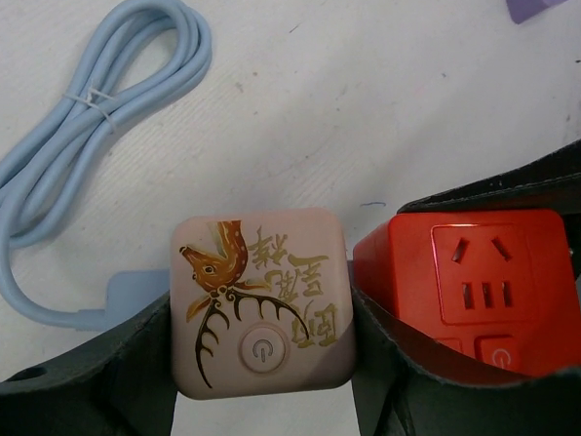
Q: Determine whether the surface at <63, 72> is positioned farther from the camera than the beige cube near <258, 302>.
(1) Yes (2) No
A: 1
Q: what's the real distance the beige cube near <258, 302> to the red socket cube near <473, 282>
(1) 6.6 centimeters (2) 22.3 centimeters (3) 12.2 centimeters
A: 1
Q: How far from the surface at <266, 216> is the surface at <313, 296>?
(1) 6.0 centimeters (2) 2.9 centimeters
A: 2
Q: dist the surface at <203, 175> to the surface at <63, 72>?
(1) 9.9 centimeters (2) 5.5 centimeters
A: 1
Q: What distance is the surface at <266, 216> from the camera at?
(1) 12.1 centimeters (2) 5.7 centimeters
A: 1
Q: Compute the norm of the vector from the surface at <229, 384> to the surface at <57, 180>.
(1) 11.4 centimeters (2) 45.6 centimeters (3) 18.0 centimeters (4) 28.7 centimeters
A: 3
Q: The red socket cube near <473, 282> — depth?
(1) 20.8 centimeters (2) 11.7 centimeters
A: 2
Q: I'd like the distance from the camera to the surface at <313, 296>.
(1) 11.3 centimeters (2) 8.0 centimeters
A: 1
